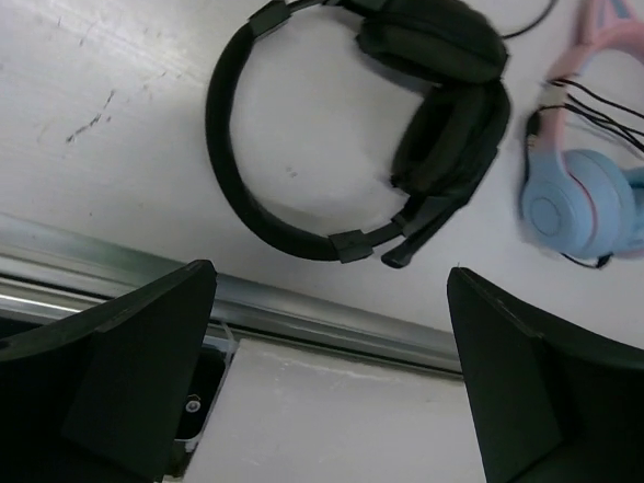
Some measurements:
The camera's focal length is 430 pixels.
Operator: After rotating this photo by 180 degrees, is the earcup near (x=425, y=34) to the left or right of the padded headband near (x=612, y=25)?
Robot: right
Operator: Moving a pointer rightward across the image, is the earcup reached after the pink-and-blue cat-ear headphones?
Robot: no
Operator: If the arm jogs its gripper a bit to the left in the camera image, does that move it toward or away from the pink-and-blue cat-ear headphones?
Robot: away from
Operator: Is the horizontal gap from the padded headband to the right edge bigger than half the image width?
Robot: no
